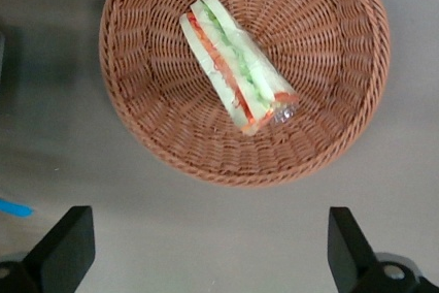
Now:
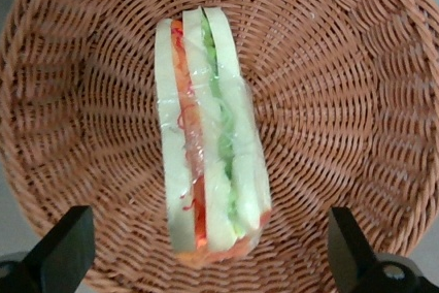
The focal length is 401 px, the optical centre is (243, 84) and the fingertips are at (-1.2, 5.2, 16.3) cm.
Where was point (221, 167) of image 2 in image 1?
[244, 79]
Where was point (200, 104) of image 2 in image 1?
[222, 53]
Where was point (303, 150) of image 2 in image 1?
[299, 52]
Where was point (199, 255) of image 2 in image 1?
[252, 125]
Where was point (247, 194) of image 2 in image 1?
[263, 86]
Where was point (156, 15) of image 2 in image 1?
[176, 15]
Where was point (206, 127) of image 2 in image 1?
[229, 63]
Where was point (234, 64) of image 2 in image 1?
[230, 23]
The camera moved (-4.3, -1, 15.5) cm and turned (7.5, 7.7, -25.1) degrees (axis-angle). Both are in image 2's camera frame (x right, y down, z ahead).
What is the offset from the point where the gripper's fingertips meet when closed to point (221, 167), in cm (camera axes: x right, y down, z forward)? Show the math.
In image 1: (244, 79)
Lens distortion: small
Corrected for the turn = (244, 79) rotated by (-7.5, -7.7, 25.1) degrees = (182, 119)
Shift in y = 119 - 167 = -48 px
Pixels from centre = 119 - 84 = 35 px
Depth = (focal length * move down - pixels from centre * move ahead) / shift = (401 * (-1) - 35 * 15.5) / (-48) = (-401 - 542.5) / (-48) = -943.5 / (-48) = 19.7 cm
Right of the camera = (x - centre x) * depth / focal length = (221 - 243) * 19.7 / 401 = -1.1 cm
Down from the camera = (y - centre y) * depth / focal length = (167 - 84) * 19.7 / 401 = 4.1 cm
Offset = (right, down, depth) - fingertips = (-1.1, 4.1, 19.7) - (-1.2, 5.2, 16.3) = (0.1, -1.1, 3.4) cm
Between the fingers? no
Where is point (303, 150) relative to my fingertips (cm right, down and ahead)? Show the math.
In image 1: (299, 52)
Lens distortion: small
Corrected for the turn = (299, 52) rotated by (-7.5, -7.7, 25.1) degrees = (243, 118)
Shift in x = 243 - 303 = -60 px
Pixels from centre = 243 - 243 = 0 px
Depth = (focal length * move right - pixels from centre * move ahead) / shift = (401 * (-4.3) - 0 * 15.5) / (-60) = (-1724.3 - 0) / (-60) = -1724.3 / (-60) = 28.7 cm
Right of the camera = (x - centre x) * depth / focal length = (303 - 243) * 28.7 / 401 = 4.3 cm
Down from the camera = (y - centre y) * depth / focal length = (150 - 84) * 28.7 / 401 = 4.7 cm
Offset = (right, down, depth) - fingertips = (4.3, 4.7, 28.7) - (-1.2, 5.2, 16.3) = (5.5, -0.5, 12.4) cm
Between the fingers? no
